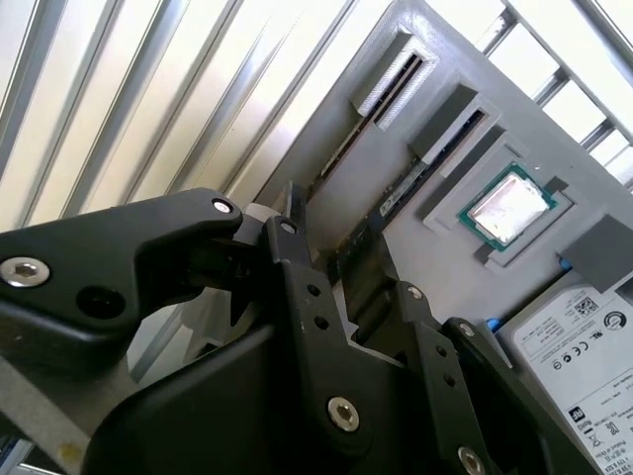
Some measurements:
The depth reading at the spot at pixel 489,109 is 16.0cm.
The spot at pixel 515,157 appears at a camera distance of 18.7cm.
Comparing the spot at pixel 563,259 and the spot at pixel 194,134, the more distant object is the spot at pixel 563,259.
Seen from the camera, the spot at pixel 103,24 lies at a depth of 16.5cm.
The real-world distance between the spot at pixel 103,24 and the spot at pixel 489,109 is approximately 16.6cm.
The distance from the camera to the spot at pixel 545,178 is 20.0cm.
